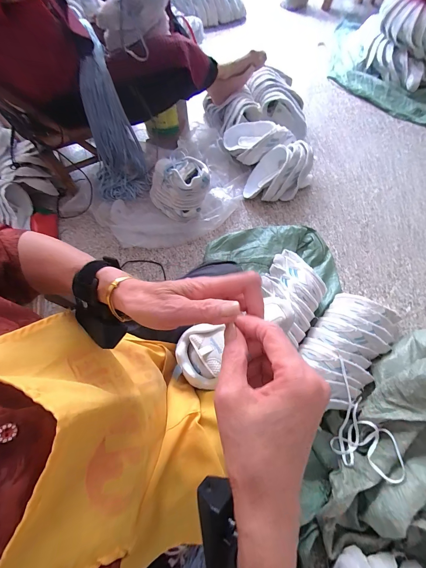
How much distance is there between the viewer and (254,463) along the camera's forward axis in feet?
0.51

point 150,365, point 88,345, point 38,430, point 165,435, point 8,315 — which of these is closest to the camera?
point 38,430

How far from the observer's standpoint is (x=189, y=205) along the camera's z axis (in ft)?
3.02

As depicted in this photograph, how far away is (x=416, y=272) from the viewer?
0.95m

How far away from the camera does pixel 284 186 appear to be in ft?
3.33

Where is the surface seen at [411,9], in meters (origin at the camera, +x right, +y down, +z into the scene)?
(0.939, -1.299, 1.177)

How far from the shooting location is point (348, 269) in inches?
37.61

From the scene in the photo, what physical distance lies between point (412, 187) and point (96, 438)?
4.805 feet

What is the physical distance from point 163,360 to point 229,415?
281mm

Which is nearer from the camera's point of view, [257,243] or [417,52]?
[257,243]

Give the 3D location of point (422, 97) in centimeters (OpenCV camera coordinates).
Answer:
(113.0, -100.2, 133.9)

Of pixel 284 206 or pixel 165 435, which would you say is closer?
pixel 165 435

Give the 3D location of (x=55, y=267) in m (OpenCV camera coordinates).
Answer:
(-0.180, -0.019, 0.285)

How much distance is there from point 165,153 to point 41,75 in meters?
0.42

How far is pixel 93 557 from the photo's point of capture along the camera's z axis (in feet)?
0.66

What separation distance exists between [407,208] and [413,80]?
0.79 metres

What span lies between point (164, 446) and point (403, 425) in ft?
2.14

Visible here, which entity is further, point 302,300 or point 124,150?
point 124,150

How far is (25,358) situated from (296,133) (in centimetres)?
135.9

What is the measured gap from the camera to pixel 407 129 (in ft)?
4.11

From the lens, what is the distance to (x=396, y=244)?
3.256 ft

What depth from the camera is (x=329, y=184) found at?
1111 mm

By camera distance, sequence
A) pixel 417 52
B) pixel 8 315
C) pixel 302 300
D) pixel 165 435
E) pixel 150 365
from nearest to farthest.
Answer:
pixel 8 315
pixel 165 435
pixel 150 365
pixel 302 300
pixel 417 52
